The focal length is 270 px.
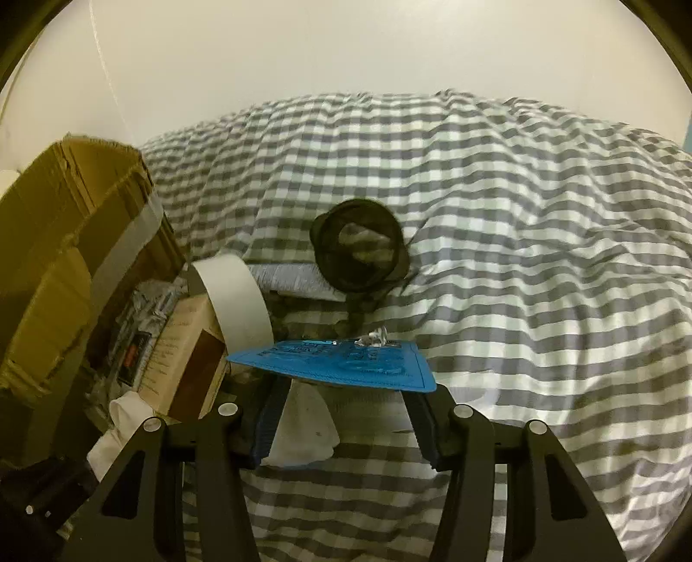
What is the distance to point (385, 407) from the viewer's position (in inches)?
5.59

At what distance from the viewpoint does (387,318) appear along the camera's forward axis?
17.4 cm

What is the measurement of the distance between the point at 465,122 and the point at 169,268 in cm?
30.1

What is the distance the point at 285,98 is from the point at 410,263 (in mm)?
283

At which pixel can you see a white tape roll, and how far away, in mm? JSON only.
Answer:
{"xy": [236, 298], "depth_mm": 139}

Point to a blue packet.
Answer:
[346, 363]

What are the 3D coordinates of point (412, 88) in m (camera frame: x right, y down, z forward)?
(0.084, -0.246, 0.251)

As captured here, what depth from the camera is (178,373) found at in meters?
0.12

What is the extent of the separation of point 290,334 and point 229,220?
13.0 cm

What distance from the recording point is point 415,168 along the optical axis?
20.5 cm

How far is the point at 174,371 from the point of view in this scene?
114 mm

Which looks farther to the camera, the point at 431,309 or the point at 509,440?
the point at 431,309

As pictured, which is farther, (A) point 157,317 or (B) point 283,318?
(B) point 283,318

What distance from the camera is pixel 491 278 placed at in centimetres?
16.6

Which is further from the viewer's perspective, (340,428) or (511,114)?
(511,114)

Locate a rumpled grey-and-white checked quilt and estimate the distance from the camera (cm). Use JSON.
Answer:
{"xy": [519, 225], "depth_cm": 16.3}

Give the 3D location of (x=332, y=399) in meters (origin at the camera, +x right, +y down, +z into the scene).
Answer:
(-0.007, 0.067, 0.153)

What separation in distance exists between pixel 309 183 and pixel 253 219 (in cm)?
5.8

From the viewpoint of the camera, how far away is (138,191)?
0.14 m

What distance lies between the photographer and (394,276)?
16.8cm
